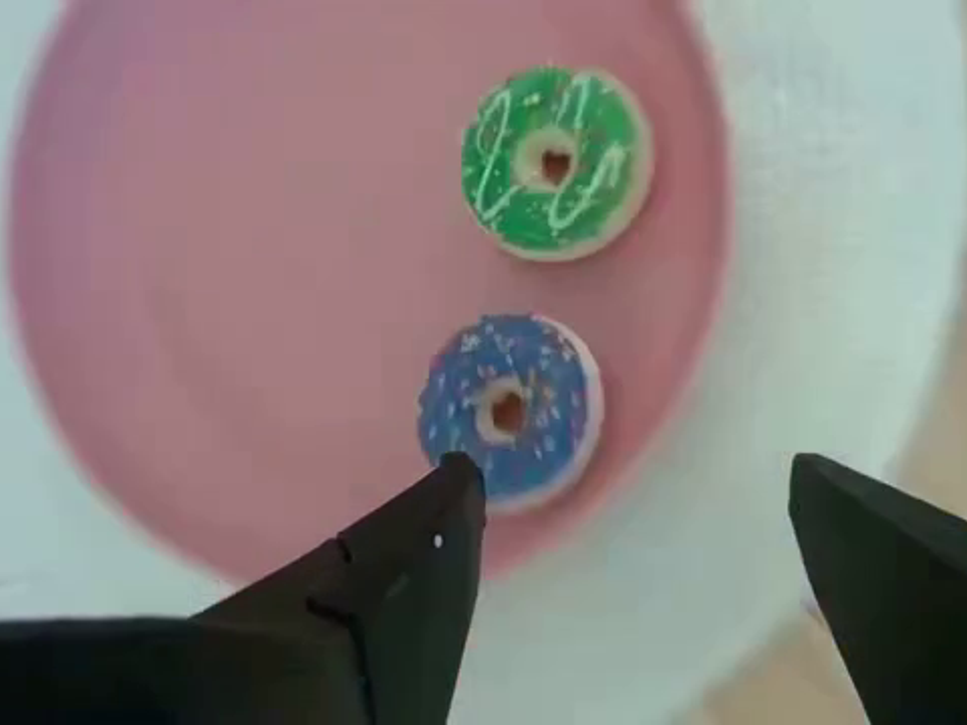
### How far should you strafe to line up with the pink-centred plate at column 170, row 303? Give it in inches. Reply in plain English.
I'd say 5.1 in to the left.

### How far in front of the tool tip does the pink-centred plate at column 170, row 303 sit along the tool axis, ignoring sideways offset? Give it in inches. Reply in plain English.
Approximately 3.5 in.

